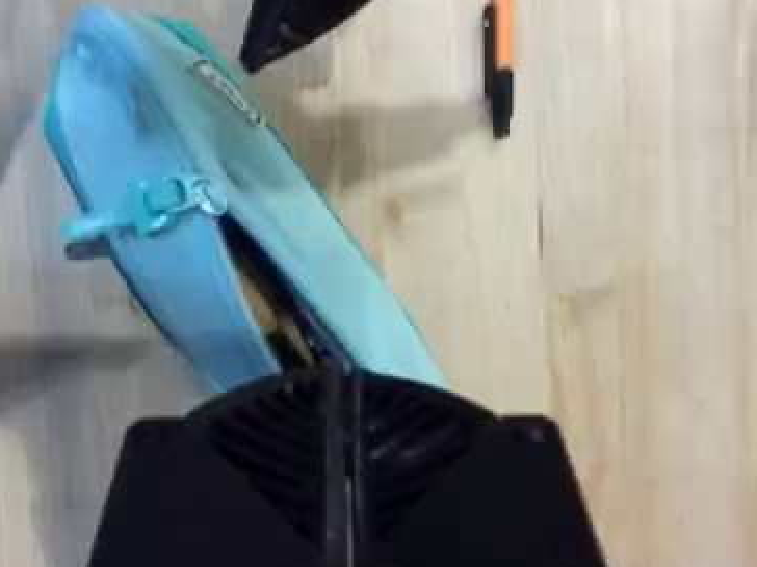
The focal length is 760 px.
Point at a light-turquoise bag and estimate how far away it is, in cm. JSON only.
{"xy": [204, 208], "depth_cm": 24.6}
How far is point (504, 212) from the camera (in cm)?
39.1
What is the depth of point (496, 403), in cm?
39.6
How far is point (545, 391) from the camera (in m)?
0.406
